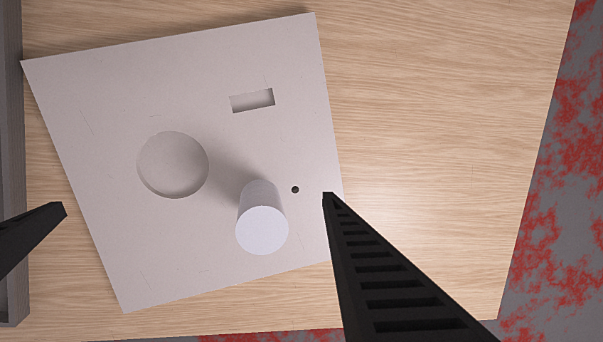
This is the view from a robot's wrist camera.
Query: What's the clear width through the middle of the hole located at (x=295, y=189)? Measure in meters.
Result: About 0.006 m.
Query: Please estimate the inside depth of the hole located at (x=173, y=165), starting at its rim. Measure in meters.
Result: About 0.007 m.
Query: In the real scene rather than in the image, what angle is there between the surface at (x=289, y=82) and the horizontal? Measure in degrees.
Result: About 0 degrees.
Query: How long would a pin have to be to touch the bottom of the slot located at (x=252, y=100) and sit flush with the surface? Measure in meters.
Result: About 0.006 m.
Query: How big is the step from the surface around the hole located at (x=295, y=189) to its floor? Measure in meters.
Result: About 0.010 m.
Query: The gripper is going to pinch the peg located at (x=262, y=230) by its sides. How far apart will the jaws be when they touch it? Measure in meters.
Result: About 0.031 m.
